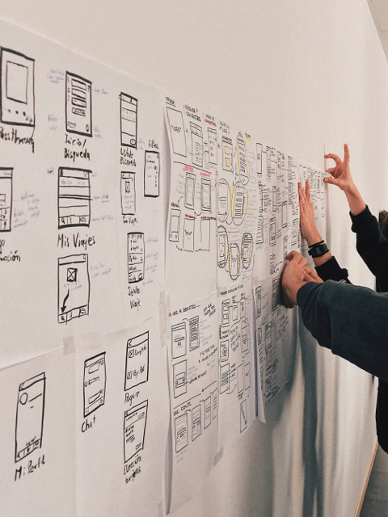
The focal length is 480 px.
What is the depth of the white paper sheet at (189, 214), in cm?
79.1
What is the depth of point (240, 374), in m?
1.013
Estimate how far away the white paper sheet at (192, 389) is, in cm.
82.2
